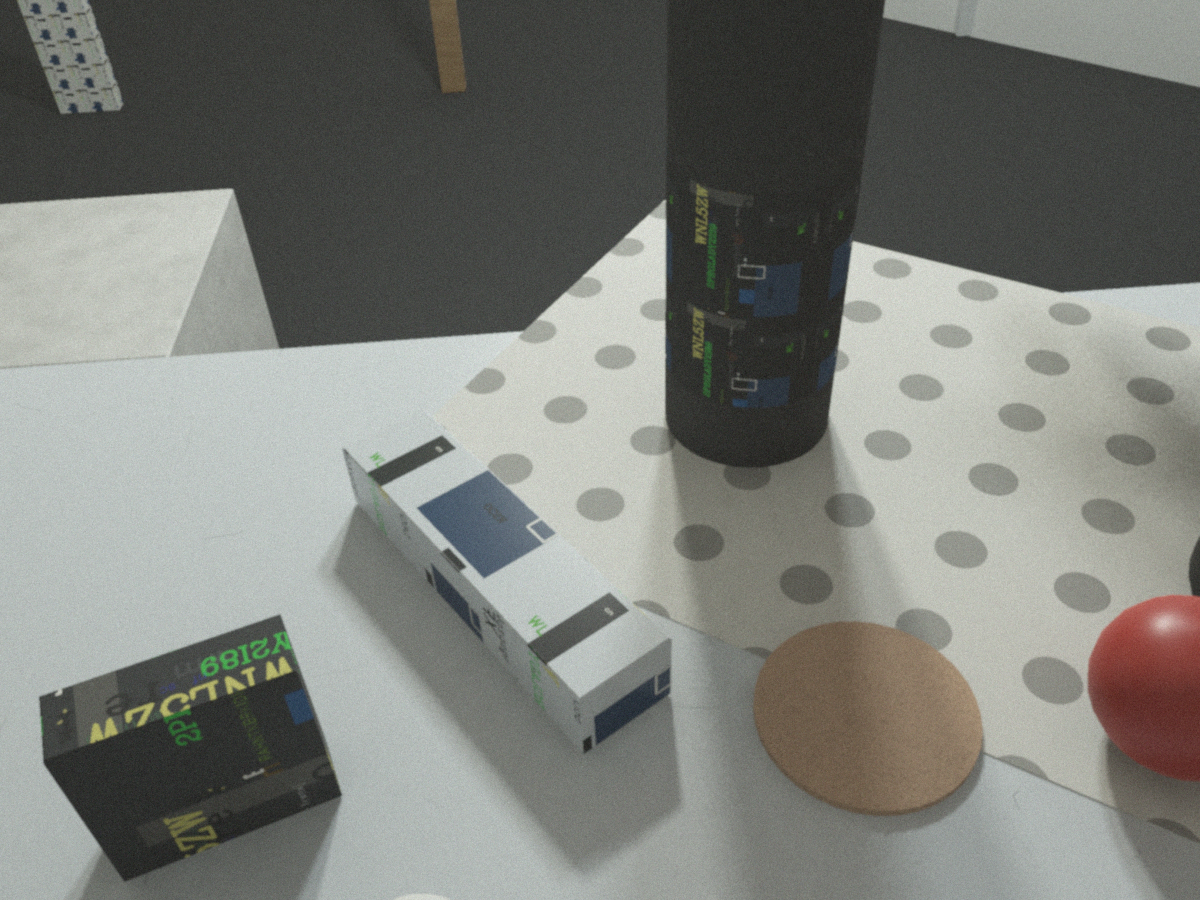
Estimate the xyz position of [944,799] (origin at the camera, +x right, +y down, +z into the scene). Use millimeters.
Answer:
(131, 133, 409)

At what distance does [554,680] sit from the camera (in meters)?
0.418

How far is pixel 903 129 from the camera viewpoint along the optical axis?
9.257ft

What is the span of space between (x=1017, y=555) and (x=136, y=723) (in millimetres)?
379

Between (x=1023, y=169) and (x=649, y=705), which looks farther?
(x=1023, y=169)

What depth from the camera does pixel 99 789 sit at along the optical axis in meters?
0.362

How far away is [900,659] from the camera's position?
17.87 inches

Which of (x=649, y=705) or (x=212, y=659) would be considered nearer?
(x=212, y=659)

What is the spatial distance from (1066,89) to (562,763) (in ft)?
10.063

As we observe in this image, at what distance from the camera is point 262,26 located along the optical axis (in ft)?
11.685

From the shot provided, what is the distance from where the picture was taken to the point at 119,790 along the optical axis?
14.41 inches

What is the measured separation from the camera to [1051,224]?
2.437m

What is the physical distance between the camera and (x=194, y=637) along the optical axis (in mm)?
483

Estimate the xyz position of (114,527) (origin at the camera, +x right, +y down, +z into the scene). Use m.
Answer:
(-0.243, 0.039, 0.537)

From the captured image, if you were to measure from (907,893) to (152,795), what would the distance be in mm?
268

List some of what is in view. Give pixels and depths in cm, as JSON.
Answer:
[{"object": "coaster", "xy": [867, 718], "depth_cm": 43.3}]

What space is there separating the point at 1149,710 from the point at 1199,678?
0.020 metres

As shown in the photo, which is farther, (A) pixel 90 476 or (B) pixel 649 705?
(A) pixel 90 476
